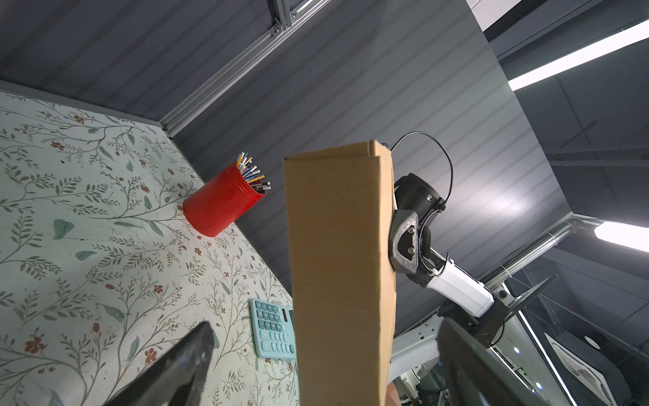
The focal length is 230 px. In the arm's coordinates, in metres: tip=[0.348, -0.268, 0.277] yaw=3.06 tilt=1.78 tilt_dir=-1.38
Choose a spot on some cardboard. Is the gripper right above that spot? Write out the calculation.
Cardboard: at (339, 182)
Spot straight below the gripper: below the picture
Offset right in the picture ≈ -0.040 m
Offset up in the picture ≈ 0.027 m
Picture right, in the arm's axes = (cos(yaw), sin(yaw)) = (cos(3.06), sin(3.06)) = (-0.997, 0.082)
Picture up, in the arm's axes = (-sin(yaw), cos(yaw)) = (-0.082, -0.997)
Move = offset right · picture right + offset up · picture up = -0.040 · (-0.997, 0.082) + 0.027 · (-0.082, -0.997) = (0.038, -0.030) m
New position = tip + move = (0.348, -0.268) + (0.038, -0.030) = (0.386, -0.298) m
Distance to move = √(0.038² + (-0.030)²) = 0.048 m
Lined up (within 0.02 m)? 0.048 ≥ 0.02, so no
